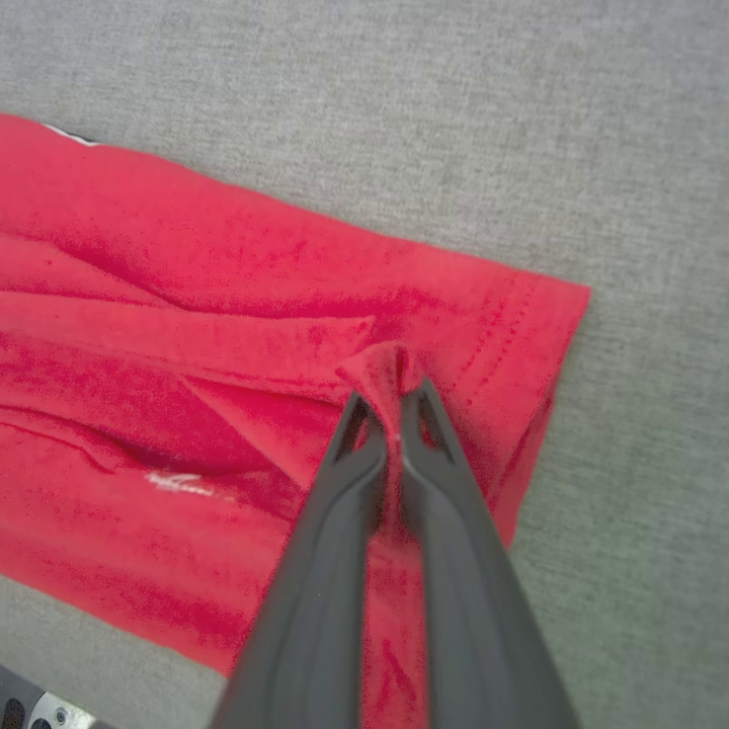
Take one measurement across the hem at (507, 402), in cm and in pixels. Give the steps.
Actual size ≈ 2.5 cm
Opposite edges: (455, 385), (550, 416)
Size in pixels = √((550 − 455)² + (416 − 385)²) = 100 px
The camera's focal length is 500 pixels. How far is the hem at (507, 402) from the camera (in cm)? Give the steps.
Depth = focal length × actual size ÷ size in pixels = 500 × 2.5 ÷ 100 = 12.5 cm
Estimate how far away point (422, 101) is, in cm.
13.8
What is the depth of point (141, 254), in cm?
15.3
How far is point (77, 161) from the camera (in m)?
0.158
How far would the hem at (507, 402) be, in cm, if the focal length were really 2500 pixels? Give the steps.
Depth = focal length × actual size ÷ size in pixels = 2500 × 2.5 ÷ 100 = 62.5 cm
